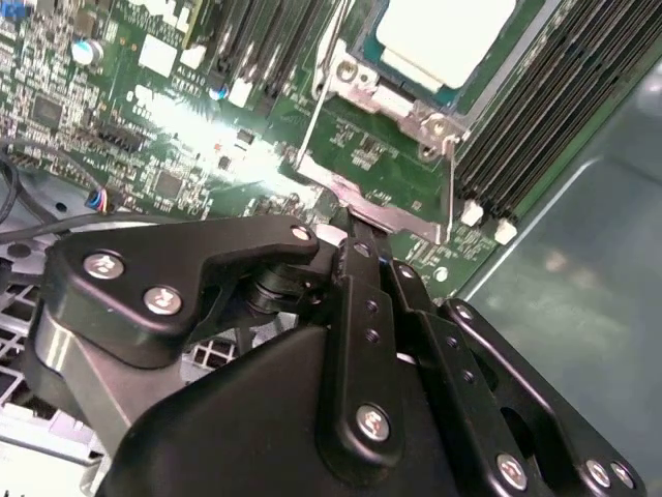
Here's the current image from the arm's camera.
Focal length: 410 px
Query: What's the z-distance of the point at <490, 314> from the camera, in centimeters?
Result: Somewhere near 20.5 centimetres.
Query: How far into the scene is the point at <390, 397>, counting from the camera, in centimeters?
Result: 6.9 centimetres, roughly.
Query: Depth of the point at <84, 173> from the viewer, in centimeters?
Result: 19.5 centimetres.
Query: Of the two, the point at <142, 273> and the point at <360, 33>, which one is farther back?
Result: That's the point at <360, 33>.
Query: Is the point at <468, 383> less than 4 centimetres away from where the picture was taken? True or false?
Result: False
Query: Tell me the distance from the viewpoint to the point at <191, 307>. (in centimeters)
Result: Close to 7.2 centimetres.
